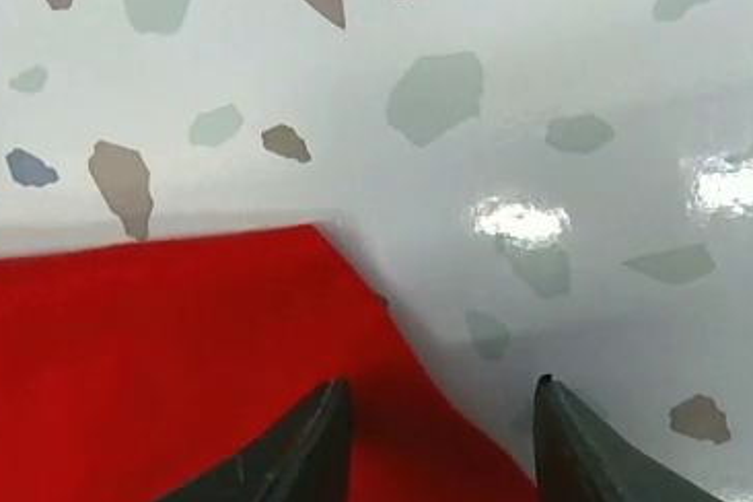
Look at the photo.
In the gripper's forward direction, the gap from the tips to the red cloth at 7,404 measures 0.4in.
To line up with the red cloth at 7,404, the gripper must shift left.
